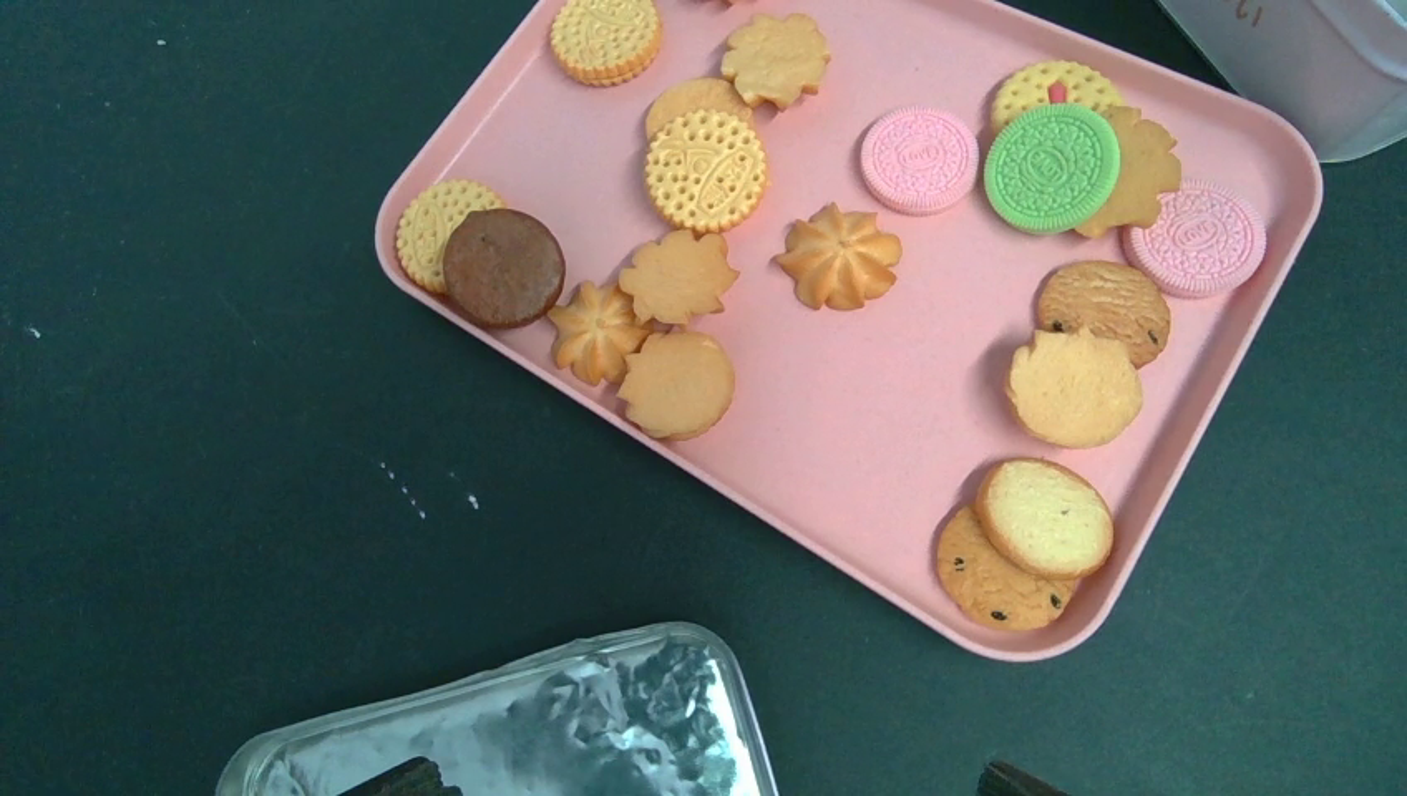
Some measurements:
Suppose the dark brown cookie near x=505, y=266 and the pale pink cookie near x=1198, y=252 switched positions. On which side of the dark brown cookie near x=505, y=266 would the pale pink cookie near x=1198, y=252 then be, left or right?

left

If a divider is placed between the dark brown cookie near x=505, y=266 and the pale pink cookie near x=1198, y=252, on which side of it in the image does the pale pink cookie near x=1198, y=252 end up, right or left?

right

